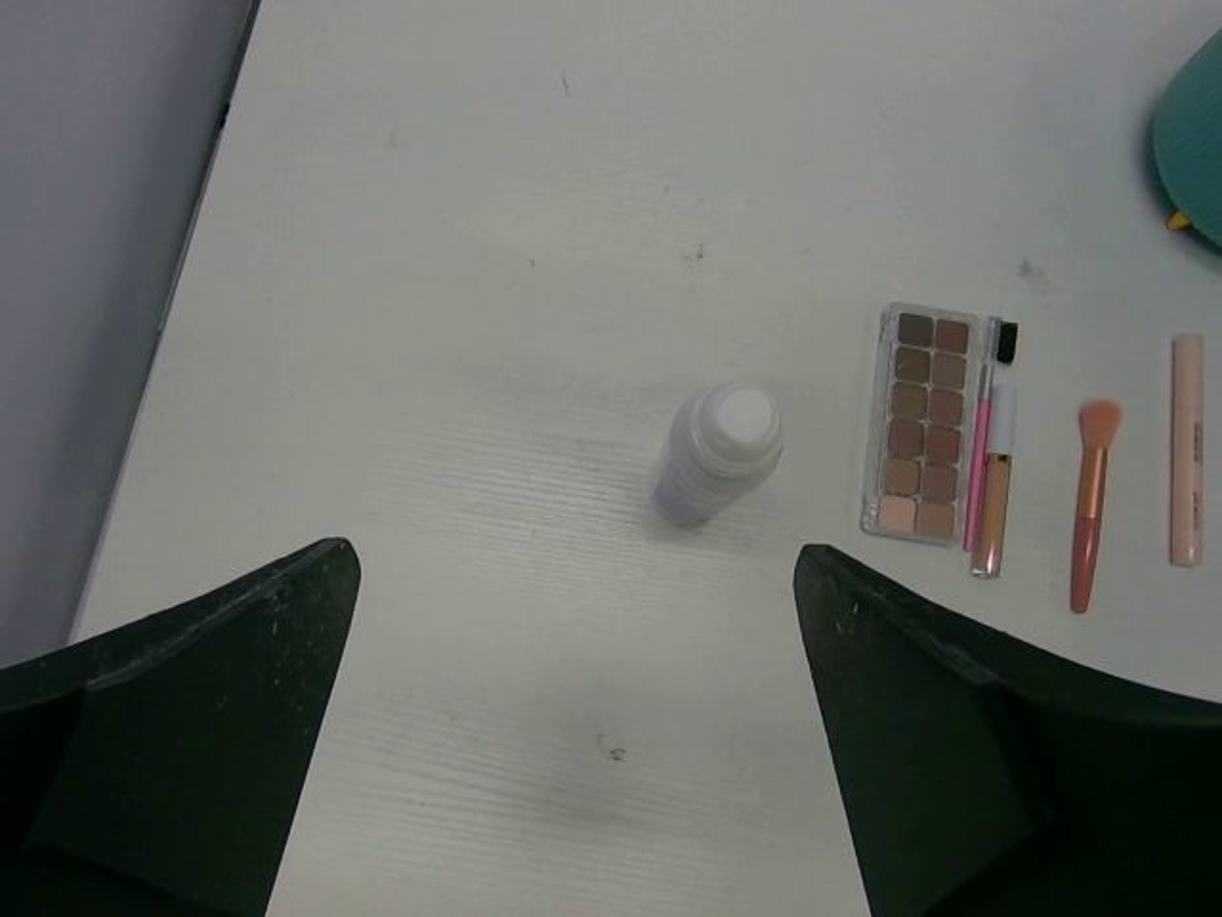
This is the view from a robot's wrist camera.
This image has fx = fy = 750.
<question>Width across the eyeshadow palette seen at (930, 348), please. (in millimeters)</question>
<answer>56 millimeters or so.</answer>
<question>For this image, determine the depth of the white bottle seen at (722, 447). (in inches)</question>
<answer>Looks like 9.9 inches.</answer>
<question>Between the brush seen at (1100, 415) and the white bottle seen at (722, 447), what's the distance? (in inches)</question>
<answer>About 11.2 inches.</answer>
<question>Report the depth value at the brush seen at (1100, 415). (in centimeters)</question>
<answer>40.8 centimeters.</answer>
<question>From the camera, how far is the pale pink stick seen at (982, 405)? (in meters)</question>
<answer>It's 0.410 meters away.</answer>
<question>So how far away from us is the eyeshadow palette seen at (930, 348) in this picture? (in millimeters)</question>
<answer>415 millimeters or so.</answer>
